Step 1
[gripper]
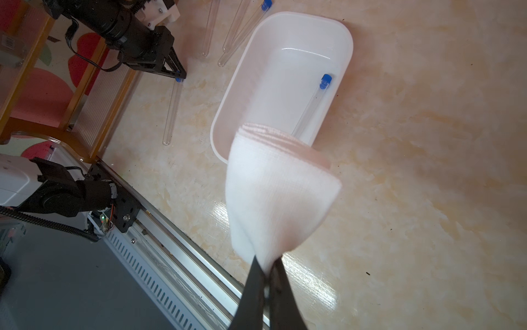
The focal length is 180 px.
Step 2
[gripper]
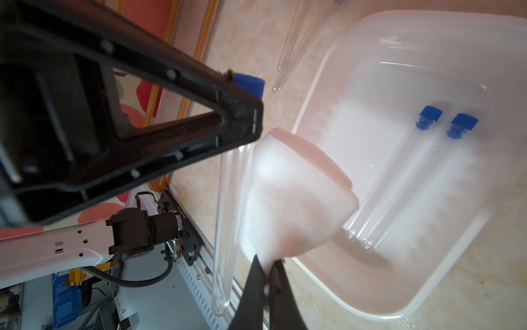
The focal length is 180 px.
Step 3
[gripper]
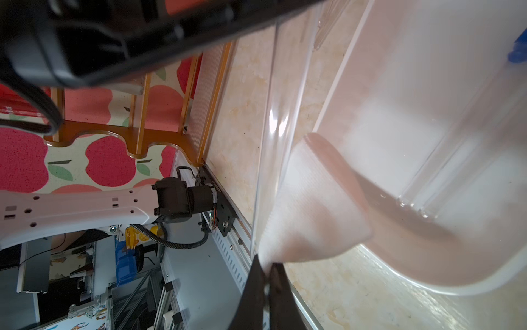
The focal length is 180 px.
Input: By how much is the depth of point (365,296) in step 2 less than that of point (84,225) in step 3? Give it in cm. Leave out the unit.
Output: 11.0
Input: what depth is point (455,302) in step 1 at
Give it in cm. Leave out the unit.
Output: 22.9
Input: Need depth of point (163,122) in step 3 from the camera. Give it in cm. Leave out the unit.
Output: 62.1
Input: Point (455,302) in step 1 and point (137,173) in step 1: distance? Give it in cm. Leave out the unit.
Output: 58.8
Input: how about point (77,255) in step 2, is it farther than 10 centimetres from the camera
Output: yes
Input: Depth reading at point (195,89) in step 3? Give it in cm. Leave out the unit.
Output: 58.5
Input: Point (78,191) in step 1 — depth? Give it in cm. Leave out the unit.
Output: 35.8
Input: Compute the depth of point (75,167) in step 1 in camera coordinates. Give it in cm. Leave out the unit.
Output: 47.3
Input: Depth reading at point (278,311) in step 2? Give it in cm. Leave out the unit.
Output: 6.1
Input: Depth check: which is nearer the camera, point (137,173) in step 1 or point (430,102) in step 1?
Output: point (430,102) in step 1
